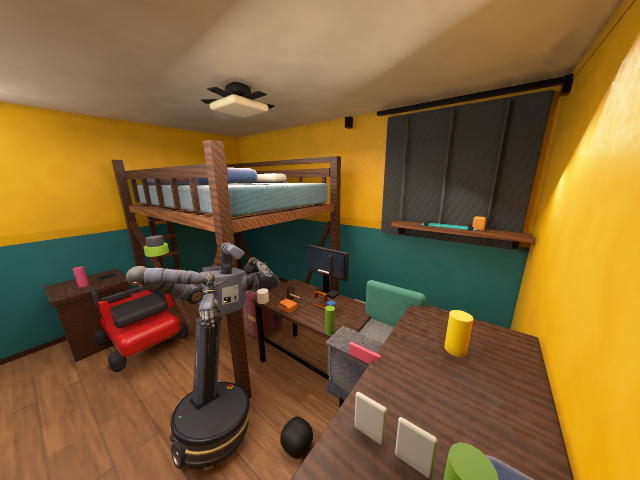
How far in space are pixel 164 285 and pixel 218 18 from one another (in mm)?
1371

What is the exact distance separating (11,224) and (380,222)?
13.478 feet

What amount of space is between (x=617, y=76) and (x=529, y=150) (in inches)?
44.84

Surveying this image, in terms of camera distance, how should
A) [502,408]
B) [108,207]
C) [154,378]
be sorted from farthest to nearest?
1. [108,207]
2. [154,378]
3. [502,408]

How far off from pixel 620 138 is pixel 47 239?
15.206ft

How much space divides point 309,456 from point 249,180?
233.1 cm

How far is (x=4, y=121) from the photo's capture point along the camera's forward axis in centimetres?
230.2

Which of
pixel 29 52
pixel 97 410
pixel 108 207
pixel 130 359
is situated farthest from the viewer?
pixel 108 207

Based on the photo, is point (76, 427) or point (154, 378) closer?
point (76, 427)

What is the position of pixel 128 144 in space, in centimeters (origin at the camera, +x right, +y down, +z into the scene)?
(-258.7, -129.0, 309.0)

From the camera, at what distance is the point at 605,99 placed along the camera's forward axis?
1.049m

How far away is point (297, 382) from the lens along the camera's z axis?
7.371 feet

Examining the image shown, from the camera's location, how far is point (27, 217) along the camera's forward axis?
250.5cm

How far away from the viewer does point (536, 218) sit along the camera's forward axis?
2.092 meters

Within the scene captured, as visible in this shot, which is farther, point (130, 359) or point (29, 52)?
point (130, 359)

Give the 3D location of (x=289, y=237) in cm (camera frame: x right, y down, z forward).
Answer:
(-54.6, -4.5, 409.5)

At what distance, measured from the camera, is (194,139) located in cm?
373.8

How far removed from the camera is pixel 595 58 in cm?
129.1

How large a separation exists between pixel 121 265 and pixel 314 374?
10.016 feet

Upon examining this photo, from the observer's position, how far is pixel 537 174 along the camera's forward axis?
79.79 inches

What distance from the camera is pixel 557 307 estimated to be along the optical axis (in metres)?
1.168

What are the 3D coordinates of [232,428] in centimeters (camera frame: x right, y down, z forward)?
(-60.3, 130.0, 157.7)

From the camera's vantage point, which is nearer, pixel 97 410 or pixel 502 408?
pixel 502 408
